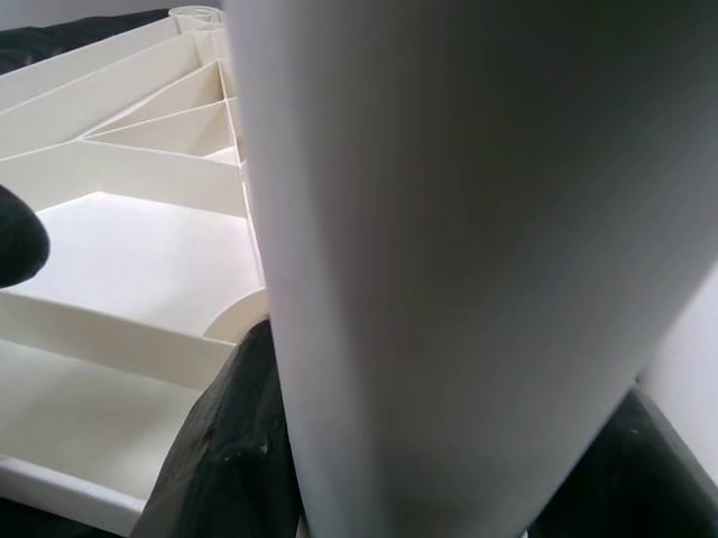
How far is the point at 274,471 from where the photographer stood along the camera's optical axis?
5.9 centimetres

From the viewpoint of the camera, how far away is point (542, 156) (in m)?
0.04

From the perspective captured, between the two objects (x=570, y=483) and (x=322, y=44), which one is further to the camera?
(x=570, y=483)

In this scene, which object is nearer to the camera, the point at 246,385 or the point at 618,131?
the point at 618,131

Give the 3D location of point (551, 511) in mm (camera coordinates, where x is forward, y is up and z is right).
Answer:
(62, -35, 27)

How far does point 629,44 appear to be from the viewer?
3.9 centimetres

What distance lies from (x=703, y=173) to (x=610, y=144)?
11 millimetres

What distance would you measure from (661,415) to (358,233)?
0.05m

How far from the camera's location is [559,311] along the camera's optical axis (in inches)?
2.08

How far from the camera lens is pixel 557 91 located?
0.04 m

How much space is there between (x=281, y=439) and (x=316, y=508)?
1.2cm

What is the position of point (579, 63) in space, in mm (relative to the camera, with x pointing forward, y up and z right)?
(39, 17, 19)

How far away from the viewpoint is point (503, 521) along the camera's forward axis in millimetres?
61

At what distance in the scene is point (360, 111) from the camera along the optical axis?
44mm

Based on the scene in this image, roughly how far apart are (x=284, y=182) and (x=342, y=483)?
3.9 cm

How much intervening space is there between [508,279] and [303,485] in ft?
0.13

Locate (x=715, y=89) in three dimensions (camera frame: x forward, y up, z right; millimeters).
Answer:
(42, 16, 33)

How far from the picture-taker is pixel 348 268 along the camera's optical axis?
5.2 centimetres

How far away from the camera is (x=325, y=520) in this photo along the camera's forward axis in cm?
6.3

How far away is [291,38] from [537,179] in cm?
2.7
